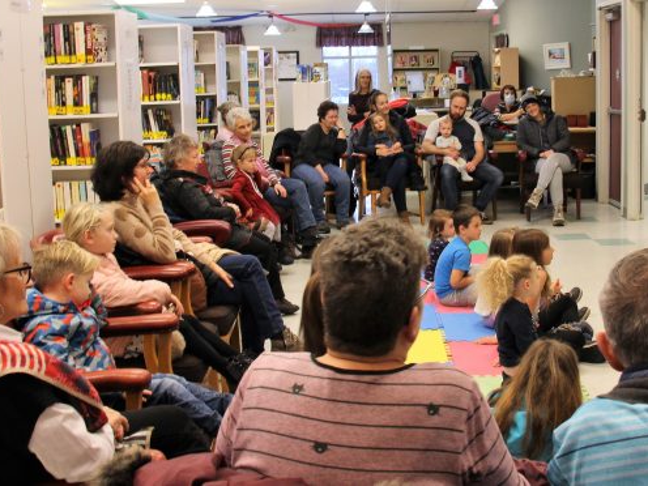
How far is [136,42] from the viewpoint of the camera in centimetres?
720

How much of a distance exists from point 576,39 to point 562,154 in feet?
19.9

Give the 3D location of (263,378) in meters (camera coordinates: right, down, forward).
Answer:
(-0.11, 0.25, 2.00)

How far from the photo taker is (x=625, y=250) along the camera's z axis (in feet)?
27.6

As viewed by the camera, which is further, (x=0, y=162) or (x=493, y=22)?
(x=493, y=22)

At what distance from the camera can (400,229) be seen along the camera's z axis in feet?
6.79

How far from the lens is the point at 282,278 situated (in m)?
7.71

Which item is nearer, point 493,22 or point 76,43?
point 76,43

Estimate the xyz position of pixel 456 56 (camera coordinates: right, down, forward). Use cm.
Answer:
(278, -391, 2228)

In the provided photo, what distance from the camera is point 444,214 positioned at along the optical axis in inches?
262

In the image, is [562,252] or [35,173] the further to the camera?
[562,252]

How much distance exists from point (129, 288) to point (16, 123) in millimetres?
1077

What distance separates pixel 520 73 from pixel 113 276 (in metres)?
14.7

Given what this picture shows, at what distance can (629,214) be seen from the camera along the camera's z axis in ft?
33.0

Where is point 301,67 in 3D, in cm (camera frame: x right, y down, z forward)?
(-44, -344, 2093)

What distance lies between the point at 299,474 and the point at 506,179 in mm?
10022

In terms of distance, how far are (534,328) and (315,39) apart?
19.2m

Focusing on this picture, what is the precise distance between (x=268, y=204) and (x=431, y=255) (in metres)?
1.52

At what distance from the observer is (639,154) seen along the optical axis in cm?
984

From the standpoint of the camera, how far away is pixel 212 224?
5657 mm

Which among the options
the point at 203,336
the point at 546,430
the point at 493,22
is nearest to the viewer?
the point at 546,430

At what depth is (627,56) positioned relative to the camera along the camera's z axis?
967cm

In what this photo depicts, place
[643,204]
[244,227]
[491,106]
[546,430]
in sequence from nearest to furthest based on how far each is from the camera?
1. [546,430]
2. [244,227]
3. [643,204]
4. [491,106]
